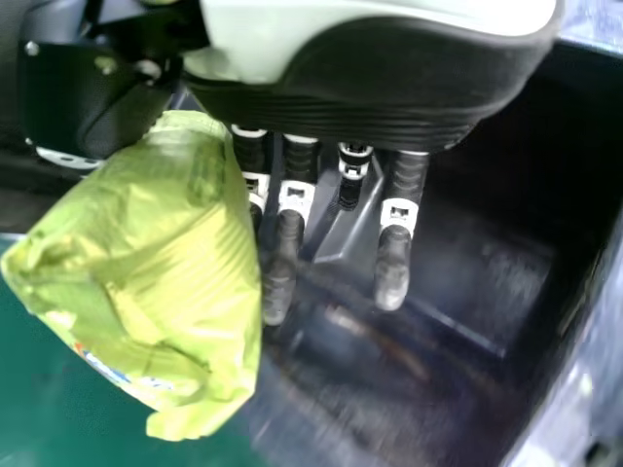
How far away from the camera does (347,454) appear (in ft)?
0.405

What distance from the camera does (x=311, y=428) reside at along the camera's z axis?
13.6 cm

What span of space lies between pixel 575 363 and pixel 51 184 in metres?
0.313

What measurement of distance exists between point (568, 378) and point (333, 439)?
9.4 centimetres

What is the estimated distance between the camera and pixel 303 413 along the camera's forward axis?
0.142 m

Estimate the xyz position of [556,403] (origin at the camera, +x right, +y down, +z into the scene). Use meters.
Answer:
(0.073, 0.061, 0.087)

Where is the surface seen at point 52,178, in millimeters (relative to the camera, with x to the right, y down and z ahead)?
(-201, -24, 212)

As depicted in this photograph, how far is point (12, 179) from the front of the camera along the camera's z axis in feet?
0.595

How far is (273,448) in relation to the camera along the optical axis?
142 mm

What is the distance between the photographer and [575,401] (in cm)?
8.3

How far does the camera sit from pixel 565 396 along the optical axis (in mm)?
86

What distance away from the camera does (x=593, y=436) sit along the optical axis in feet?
0.249

